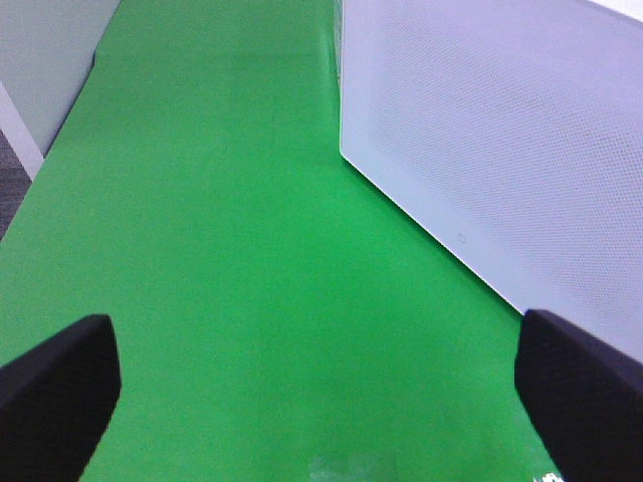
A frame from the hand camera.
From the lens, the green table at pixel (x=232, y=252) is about 47.6 centimeters away.
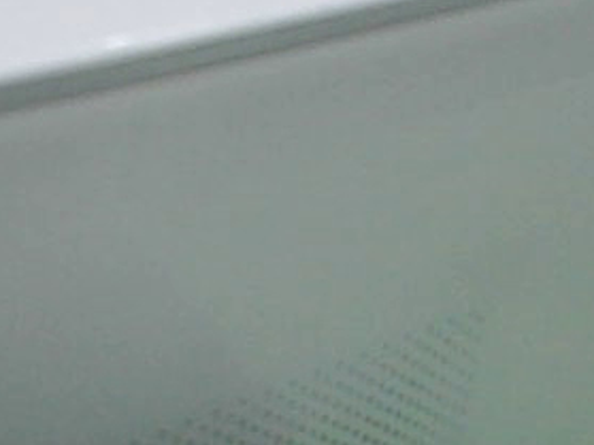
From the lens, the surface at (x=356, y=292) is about 11.5 centimeters away.
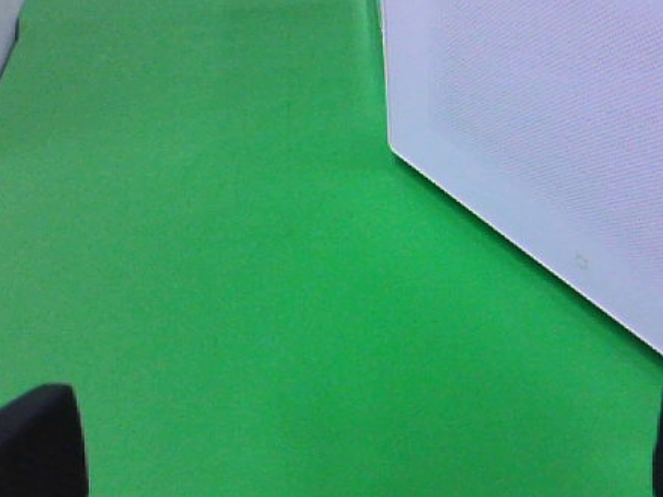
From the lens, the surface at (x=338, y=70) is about 64.5 centimeters away.
